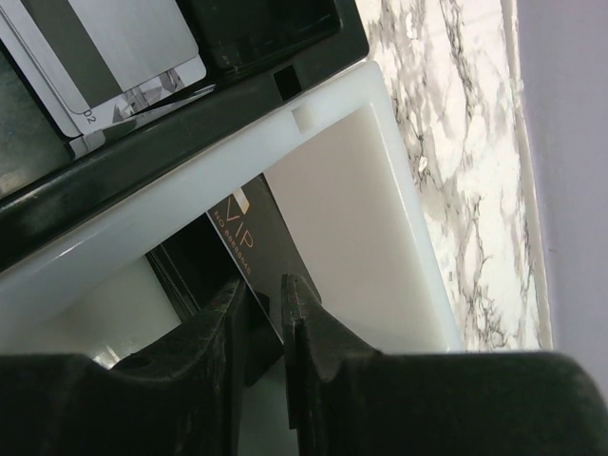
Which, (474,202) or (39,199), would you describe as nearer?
(39,199)

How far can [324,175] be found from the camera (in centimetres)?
15.0

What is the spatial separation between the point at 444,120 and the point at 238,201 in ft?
0.625

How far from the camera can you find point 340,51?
113mm

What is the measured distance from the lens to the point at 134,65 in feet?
0.462

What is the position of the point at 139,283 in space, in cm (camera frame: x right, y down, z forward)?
(-6.4, 2.2, 15.7)

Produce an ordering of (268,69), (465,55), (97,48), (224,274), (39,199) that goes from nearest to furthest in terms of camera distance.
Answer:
(39,199) < (268,69) < (97,48) < (224,274) < (465,55)

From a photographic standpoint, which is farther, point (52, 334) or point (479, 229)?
point (479, 229)

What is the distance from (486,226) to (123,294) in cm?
29.1

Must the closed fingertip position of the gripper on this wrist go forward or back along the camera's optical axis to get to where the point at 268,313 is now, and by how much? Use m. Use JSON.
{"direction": "forward", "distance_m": 0.022}

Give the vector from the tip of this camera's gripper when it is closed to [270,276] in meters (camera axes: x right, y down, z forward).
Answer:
(-0.001, 0.001, 0.024)

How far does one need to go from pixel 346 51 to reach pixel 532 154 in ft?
1.136

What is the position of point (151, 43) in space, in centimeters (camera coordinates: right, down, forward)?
(-5.5, -6.6, 14.4)

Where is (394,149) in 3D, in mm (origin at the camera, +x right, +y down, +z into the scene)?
(28, -24, 130)

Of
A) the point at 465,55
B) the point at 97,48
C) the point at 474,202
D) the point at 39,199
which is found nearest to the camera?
the point at 39,199

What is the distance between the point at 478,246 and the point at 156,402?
331 millimetres

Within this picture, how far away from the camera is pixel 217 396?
0.074 meters

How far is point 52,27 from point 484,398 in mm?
151

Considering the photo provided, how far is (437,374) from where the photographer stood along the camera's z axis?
0.033 metres

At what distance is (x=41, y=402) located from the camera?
0.030 metres

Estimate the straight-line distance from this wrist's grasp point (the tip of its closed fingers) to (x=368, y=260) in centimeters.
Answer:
4.1

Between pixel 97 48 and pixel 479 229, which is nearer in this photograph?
pixel 97 48

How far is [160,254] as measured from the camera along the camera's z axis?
154 millimetres

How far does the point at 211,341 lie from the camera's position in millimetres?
84

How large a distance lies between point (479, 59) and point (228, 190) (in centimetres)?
29.5

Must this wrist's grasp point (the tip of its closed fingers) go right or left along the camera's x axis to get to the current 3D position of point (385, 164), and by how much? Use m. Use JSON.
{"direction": "right", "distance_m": 0.039}

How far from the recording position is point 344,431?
39mm
